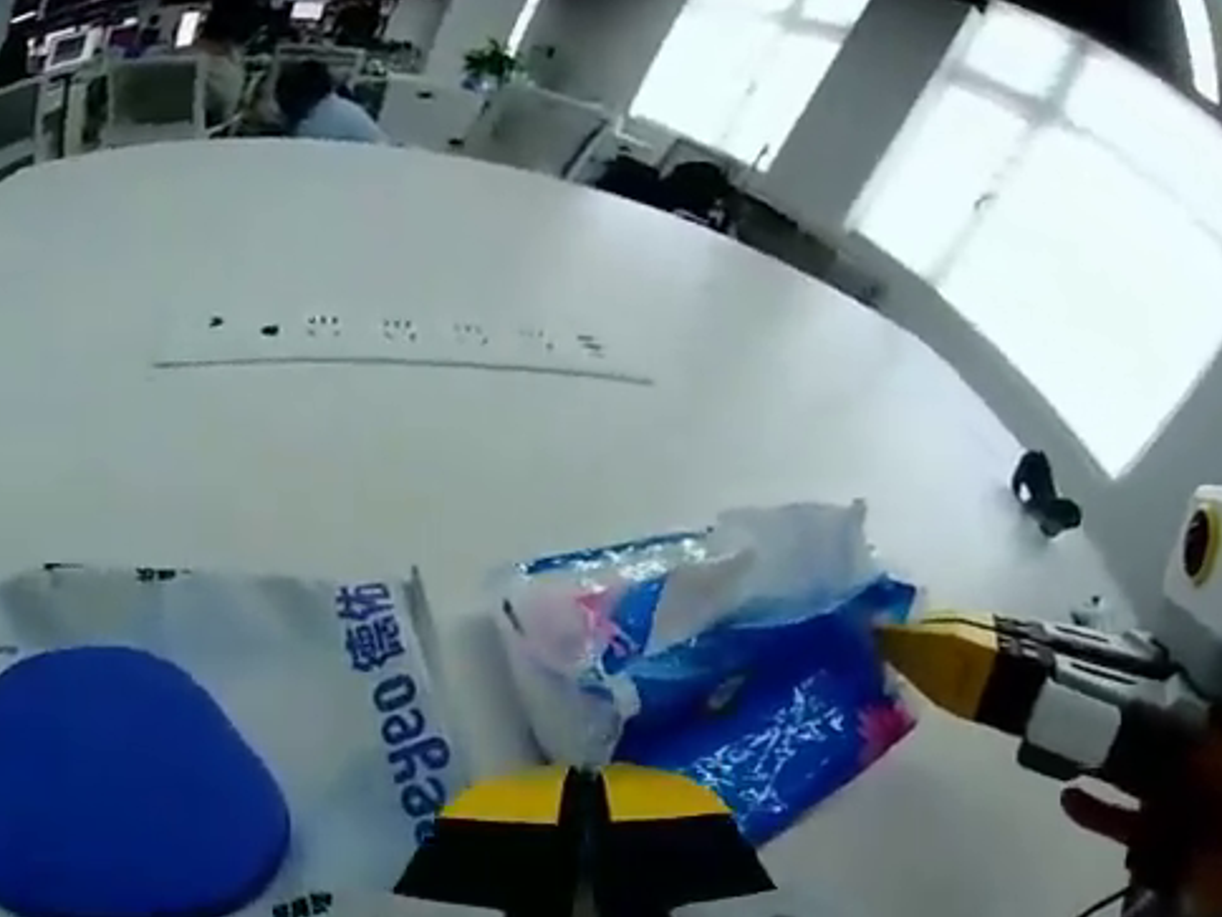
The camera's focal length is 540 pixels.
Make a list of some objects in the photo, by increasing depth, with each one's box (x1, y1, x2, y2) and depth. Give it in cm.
- white power strip: [154, 311, 654, 384]; 25.2 cm
- office chair: [465, 83, 616, 179]; 121.3 cm
- office chair: [659, 162, 735, 230]; 196.8 cm
- office chair: [593, 154, 661, 207]; 205.9 cm

